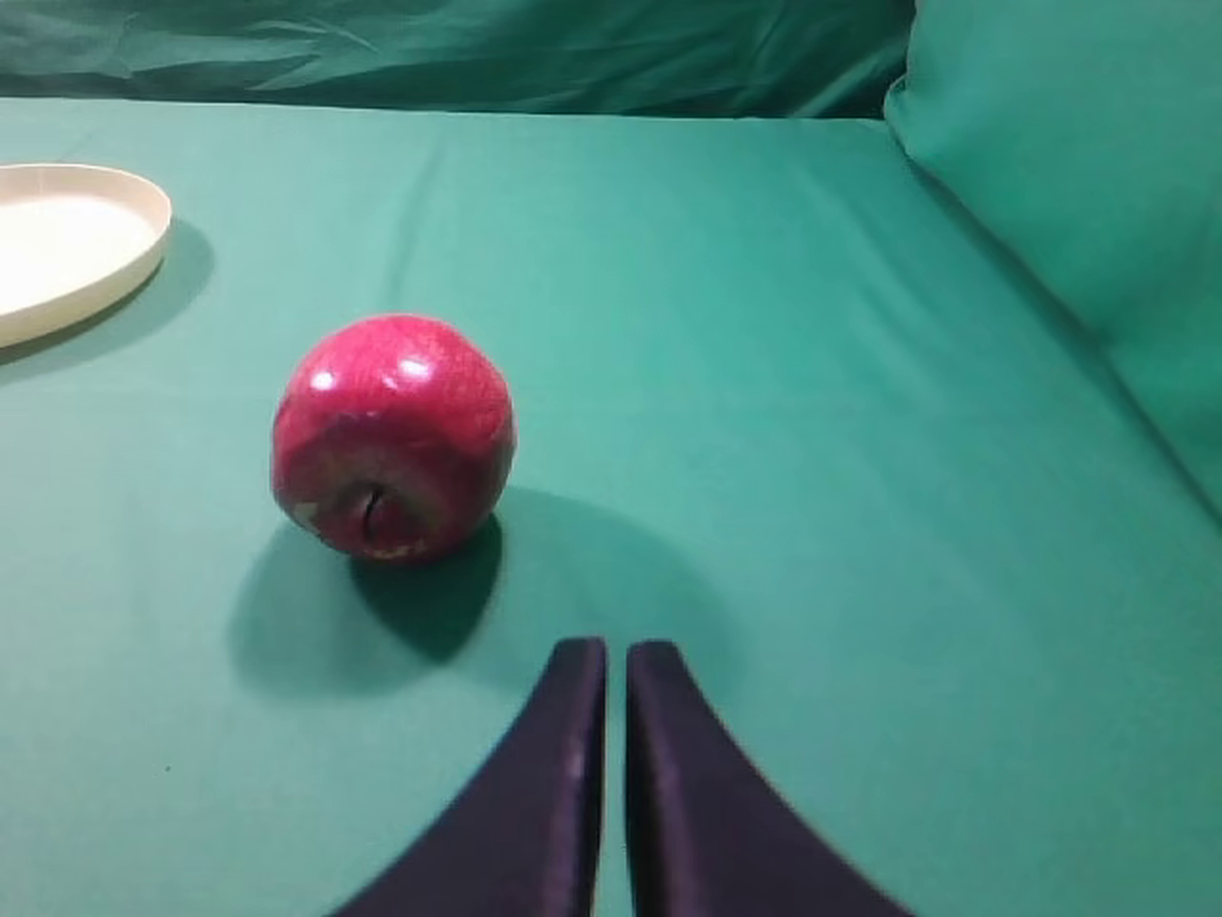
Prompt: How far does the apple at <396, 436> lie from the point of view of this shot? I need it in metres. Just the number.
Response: 0.274

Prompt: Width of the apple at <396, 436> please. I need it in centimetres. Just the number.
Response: 7.2

